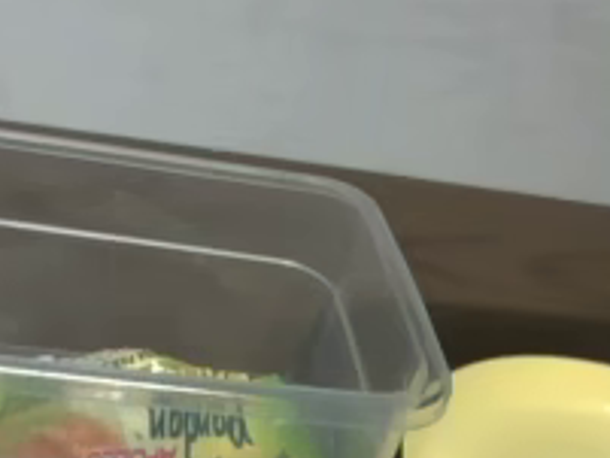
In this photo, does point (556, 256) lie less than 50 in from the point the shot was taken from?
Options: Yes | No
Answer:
Yes
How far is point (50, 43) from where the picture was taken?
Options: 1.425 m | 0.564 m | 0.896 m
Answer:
0.564 m
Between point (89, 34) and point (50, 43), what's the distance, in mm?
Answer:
23 mm
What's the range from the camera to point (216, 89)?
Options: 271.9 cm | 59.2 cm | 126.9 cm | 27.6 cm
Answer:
59.2 cm
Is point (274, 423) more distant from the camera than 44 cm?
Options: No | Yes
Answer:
No
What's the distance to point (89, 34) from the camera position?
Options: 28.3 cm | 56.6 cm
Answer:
56.6 cm
